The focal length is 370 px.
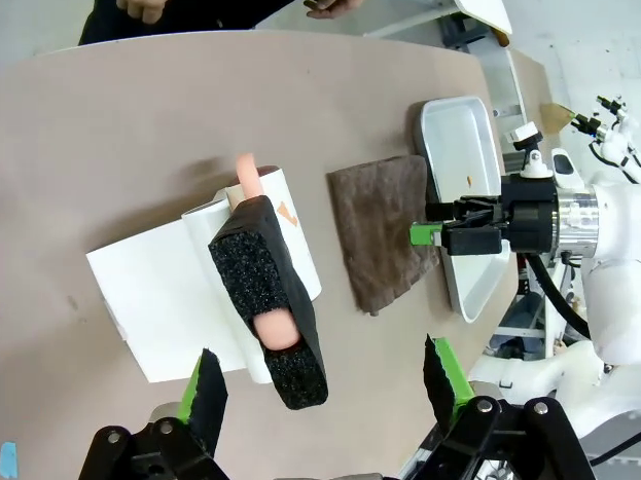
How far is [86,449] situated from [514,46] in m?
3.934

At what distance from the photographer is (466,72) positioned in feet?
2.276

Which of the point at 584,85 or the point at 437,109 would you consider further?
the point at 584,85

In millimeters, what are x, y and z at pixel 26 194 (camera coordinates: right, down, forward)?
(-187, -32, 183)

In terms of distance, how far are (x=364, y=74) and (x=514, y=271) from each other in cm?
68.2

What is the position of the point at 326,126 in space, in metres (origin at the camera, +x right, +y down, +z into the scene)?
(0.006, -0.120, 0.381)

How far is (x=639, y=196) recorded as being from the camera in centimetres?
28.2

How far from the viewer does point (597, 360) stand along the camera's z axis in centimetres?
70.2

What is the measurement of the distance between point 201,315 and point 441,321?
0.441 meters

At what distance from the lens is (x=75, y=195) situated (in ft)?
0.682

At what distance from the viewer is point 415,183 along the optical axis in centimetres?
47.3

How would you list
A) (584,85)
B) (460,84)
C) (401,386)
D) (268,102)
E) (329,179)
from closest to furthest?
(268,102)
(329,179)
(401,386)
(460,84)
(584,85)

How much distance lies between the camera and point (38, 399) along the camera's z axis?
17.8 cm

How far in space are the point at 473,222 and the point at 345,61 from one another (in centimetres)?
23.8

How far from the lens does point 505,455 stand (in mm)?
86

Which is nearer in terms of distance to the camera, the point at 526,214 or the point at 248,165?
the point at 248,165

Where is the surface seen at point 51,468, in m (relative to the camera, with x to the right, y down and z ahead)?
(-0.189, 0.155, 0.173)

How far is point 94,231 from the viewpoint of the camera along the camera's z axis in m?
0.218

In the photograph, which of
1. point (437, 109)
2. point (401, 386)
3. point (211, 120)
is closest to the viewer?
point (211, 120)

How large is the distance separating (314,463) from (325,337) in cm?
14.3

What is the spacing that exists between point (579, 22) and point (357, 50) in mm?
3444

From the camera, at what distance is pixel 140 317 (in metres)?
0.221

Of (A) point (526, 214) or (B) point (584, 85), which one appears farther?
(B) point (584, 85)
